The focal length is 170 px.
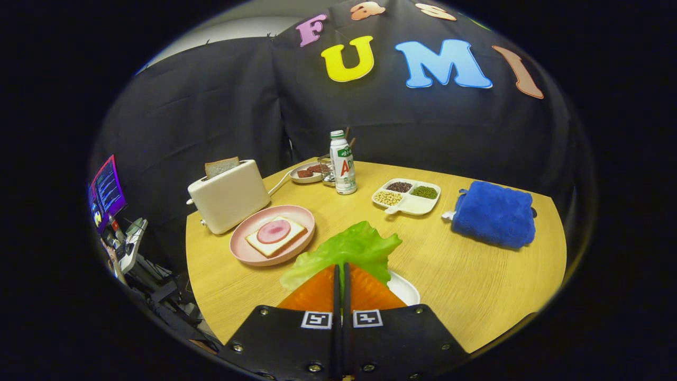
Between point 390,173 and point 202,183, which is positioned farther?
point 390,173

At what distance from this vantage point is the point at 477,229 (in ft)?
0.785

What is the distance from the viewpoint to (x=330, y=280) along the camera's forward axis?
0.109m

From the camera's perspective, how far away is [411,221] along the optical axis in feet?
1.106

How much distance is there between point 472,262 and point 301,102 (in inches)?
41.75

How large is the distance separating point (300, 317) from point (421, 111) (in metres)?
0.699

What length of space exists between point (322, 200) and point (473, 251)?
40.2 cm

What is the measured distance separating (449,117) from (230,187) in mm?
739

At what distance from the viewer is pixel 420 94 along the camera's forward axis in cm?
47.9

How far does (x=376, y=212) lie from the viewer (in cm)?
39.1

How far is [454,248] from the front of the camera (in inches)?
9.67

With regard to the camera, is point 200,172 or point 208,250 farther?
point 200,172

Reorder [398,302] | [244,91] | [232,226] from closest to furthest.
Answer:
[398,302] → [232,226] → [244,91]

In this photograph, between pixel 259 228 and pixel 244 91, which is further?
pixel 244 91

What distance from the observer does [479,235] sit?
0.237 meters

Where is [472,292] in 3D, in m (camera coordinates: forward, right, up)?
(0.159, 0.189, -0.160)

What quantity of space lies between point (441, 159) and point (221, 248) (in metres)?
0.785

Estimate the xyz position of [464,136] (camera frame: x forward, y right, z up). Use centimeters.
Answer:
(46.7, 43.3, 24.7)

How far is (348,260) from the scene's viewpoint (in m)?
0.142

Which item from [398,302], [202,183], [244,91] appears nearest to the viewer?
[398,302]

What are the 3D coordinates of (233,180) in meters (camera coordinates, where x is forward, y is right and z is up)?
(0.394, -0.291, 0.051)

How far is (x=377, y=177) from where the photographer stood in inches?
22.26

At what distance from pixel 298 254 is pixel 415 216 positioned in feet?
0.839
